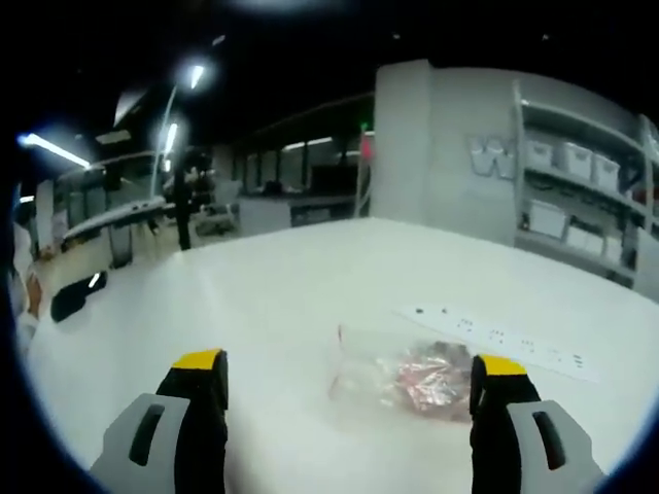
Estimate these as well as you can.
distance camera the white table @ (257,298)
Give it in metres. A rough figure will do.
0.3
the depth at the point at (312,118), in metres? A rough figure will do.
3.1
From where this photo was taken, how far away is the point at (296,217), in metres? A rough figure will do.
2.0
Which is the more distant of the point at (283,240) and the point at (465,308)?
point at (283,240)
